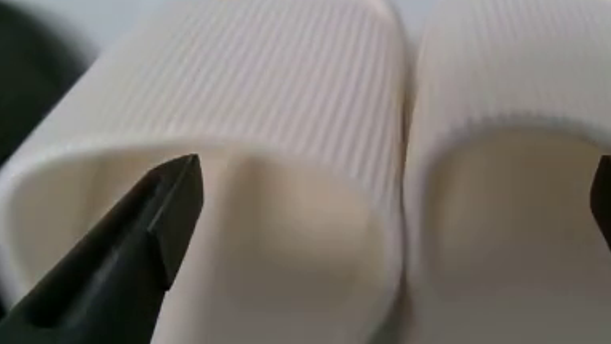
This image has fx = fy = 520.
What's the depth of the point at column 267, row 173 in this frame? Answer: Approx. 6.4 in.
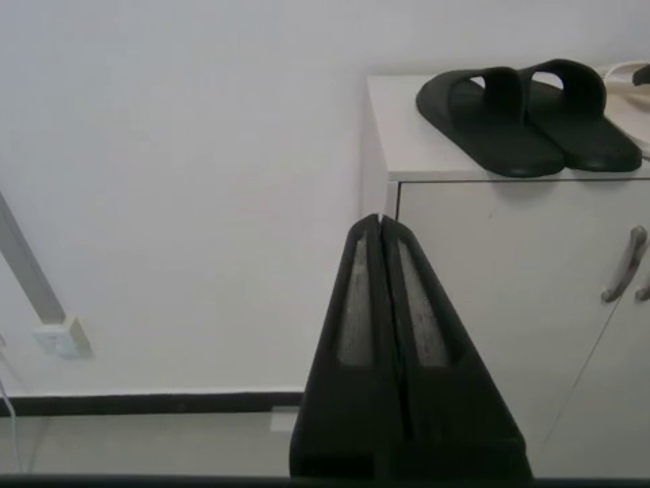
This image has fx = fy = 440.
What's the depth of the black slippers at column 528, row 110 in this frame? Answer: Approx. 17.5 in.
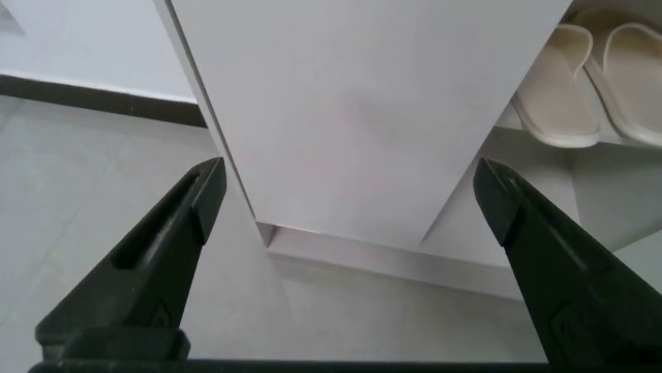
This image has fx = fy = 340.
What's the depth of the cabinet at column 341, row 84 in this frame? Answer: Approx. 11.0 in.
